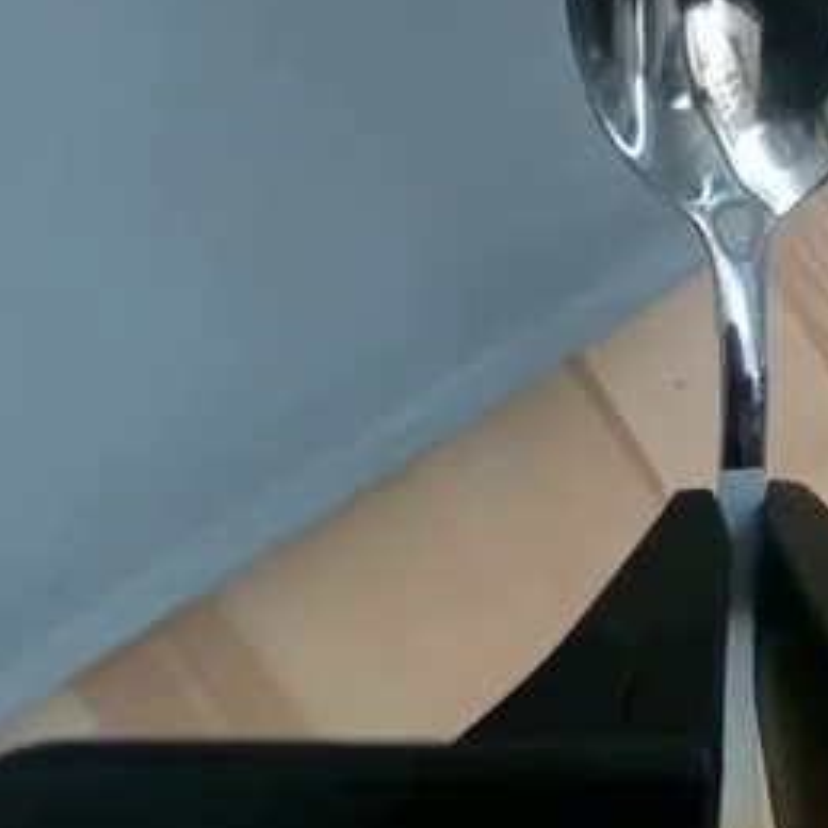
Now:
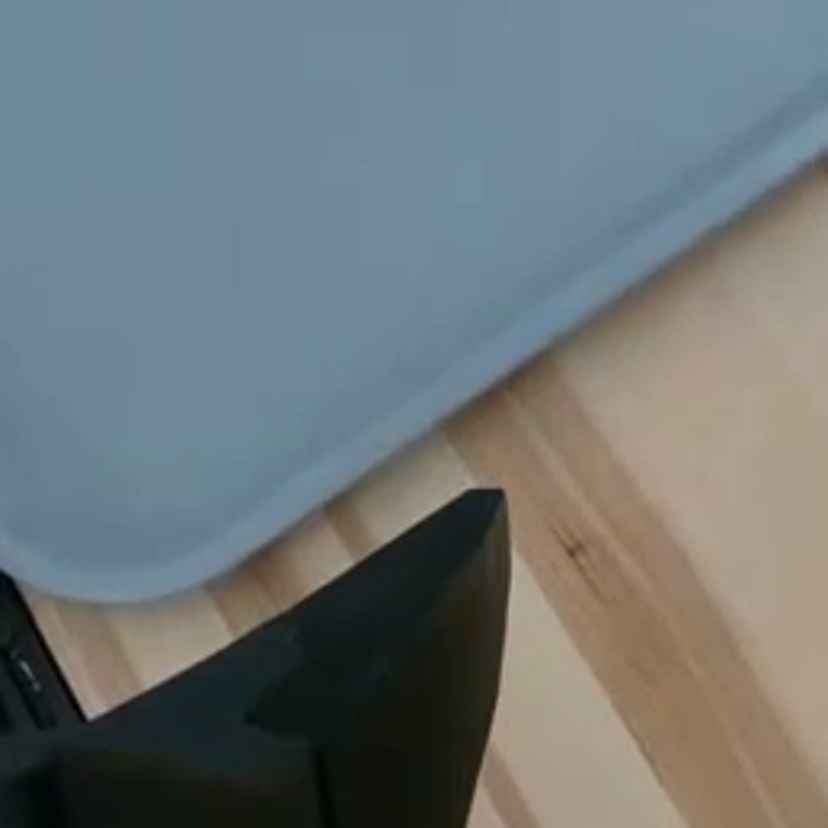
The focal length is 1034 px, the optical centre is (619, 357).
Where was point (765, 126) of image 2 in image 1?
[490, 298]
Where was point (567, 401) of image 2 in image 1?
[222, 630]
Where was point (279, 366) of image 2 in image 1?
out of view
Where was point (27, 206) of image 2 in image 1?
out of view
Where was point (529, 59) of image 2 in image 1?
[171, 179]
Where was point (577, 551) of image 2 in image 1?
out of view
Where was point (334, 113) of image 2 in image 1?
out of view
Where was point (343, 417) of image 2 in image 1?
out of view
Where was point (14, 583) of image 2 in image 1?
out of view
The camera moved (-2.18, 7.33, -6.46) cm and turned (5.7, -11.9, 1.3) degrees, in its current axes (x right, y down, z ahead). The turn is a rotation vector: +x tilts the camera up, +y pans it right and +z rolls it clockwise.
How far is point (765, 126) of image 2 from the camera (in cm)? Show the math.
In image 1: (490, 298)
Lens distortion: small
Corrected for the turn = (490, 298) rotated by (-5.7, 11.9, -1.3) degrees = (706, 402)
Disparity in y = 402 − 126 = 276 px
Pixels from centre = 402 − 357 = 45 px
Depth = (focal length × move down − pixels from centre × move ahead) / disparity = (1034 × 7.33 − 45 × (-6.46)) / 276 = (7579.22 − (-290.7)) / 276 = 7869.92 / 276 = 28.5 cm
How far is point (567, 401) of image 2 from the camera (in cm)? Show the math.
In image 1: (222, 630)
Lens distortion: small
Corrected for the turn = (222, 630) rotated by (-5.7, 11.9, -1.3) degrees = (452, 732)
Disparity in y = 732 − 401 = 331 px
Pixels from centre = 732 − 357 = 375 px
Depth = (focal length × move down − pixels from centre × move ahead) / disparity = (1034 × 7.33 − 375 × (-6.46)) / 331 = (7579.22 − (-2422.5)) / 331 = 10001.72 / 331 = 30.2 cm
